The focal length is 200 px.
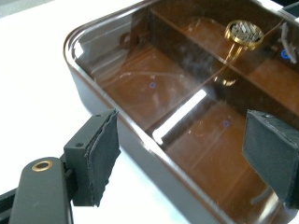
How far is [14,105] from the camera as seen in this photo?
0.229 metres

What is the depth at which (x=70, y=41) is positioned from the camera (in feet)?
0.654

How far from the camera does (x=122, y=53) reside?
264mm

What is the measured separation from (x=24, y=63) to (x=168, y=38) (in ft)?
0.595

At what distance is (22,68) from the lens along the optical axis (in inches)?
10.13

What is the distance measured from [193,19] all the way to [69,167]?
0.319 m

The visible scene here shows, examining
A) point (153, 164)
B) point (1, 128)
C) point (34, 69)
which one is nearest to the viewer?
point (153, 164)

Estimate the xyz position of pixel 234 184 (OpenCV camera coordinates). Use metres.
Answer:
(0.081, 0.069, 0.188)

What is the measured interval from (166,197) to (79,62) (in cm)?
16.2

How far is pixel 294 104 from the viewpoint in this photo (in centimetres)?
23.8

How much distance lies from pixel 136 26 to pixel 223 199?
8.63 inches

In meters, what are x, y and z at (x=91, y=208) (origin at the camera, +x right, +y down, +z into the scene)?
(-0.049, 0.084, 0.178)

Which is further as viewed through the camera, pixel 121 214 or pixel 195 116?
pixel 195 116

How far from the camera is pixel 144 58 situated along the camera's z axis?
0.271m

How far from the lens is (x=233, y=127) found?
0.725 ft

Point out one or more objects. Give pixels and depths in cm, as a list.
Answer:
- brown box (208, 106): 23.3 cm
- gold knob (245, 32): 17.3 cm

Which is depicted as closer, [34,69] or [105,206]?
[105,206]

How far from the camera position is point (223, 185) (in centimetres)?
18.8
